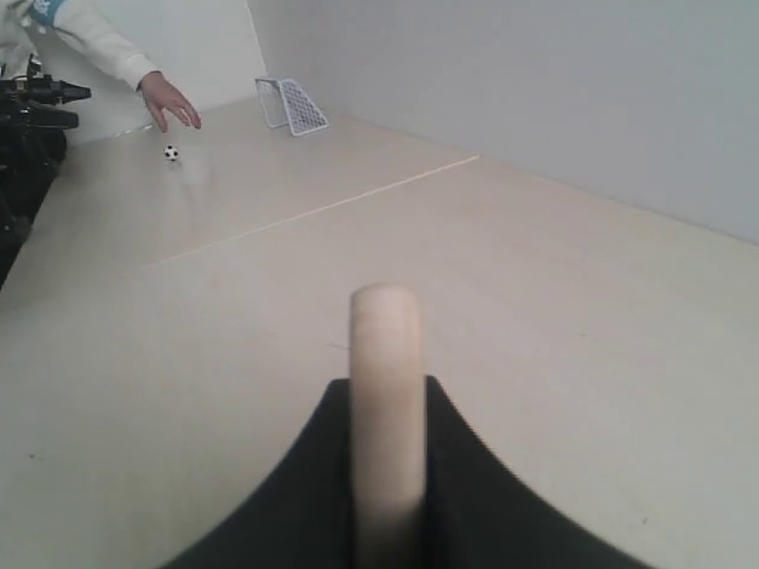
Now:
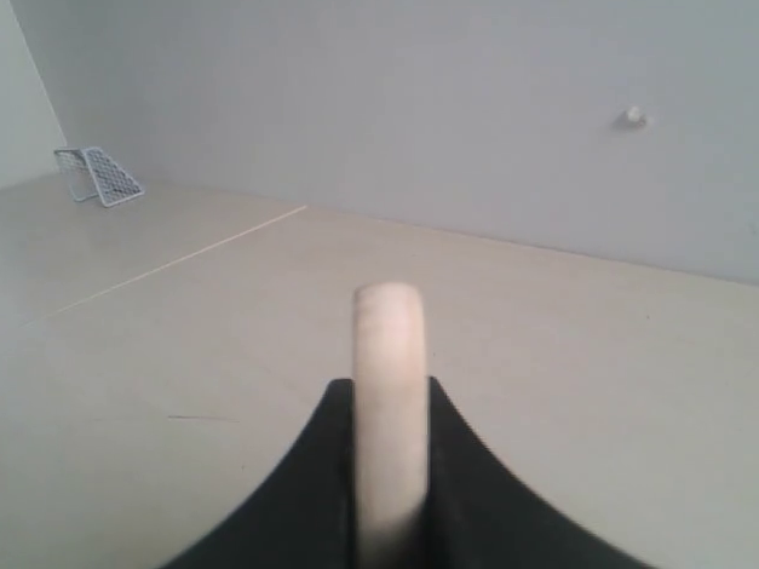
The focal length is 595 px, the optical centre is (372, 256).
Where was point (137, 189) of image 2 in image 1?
[322, 121]
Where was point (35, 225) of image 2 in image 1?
[235, 147]
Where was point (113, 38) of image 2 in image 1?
out of view
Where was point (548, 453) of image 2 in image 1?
[683, 452]
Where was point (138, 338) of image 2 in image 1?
[312, 267]
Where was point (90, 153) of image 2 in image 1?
[285, 84]
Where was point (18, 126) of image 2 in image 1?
[227, 51]
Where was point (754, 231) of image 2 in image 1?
out of view
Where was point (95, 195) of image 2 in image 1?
[285, 124]
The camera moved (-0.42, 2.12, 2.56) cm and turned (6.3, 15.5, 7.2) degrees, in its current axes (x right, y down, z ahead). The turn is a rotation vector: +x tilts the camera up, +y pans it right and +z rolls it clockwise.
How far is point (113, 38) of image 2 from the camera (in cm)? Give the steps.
Match in image 1: out of view, so can't triangulate
Depth by eye ≈ 128.9 cm
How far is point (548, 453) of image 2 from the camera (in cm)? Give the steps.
Match in image 1: (683, 452)
Lens distortion: small
With the camera's turn undone = (683, 452) rotated by (-6.3, -15.5, -7.2) degrees = (531, 474)
Parallax in y = 474 - 453 = 21 px
Pixels from centre = 474 - 256 = 218 px
Depth = (focal length × move down - pixels from centre × move ahead) / parallax = (595 × 2.12 - 218 × 2.56) / 21 = (1261.4 - 558.08) / 21 = 703.32 / 21 = 33.5 cm
